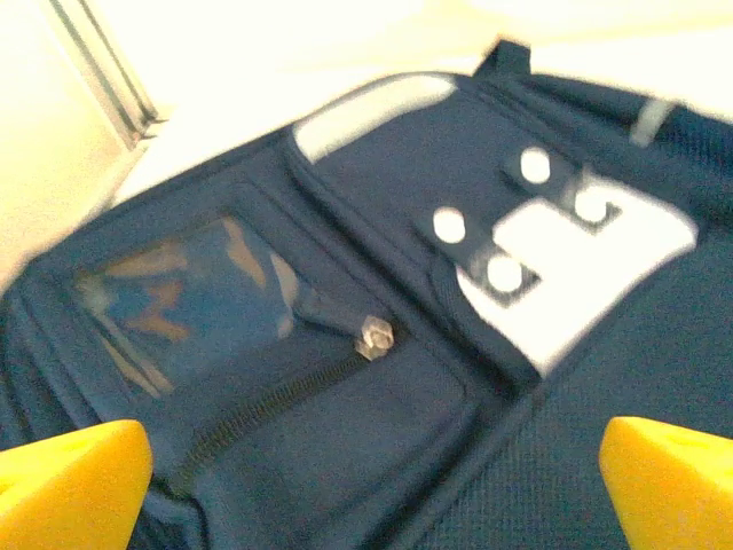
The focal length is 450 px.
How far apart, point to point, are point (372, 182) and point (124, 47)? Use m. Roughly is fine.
0.38m.
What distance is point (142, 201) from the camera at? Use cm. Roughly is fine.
22cm.
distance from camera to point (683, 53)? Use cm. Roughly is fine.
36cm.
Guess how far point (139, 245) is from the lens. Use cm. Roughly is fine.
20cm.
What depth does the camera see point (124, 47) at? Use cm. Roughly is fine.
44cm.
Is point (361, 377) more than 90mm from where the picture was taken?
Yes.
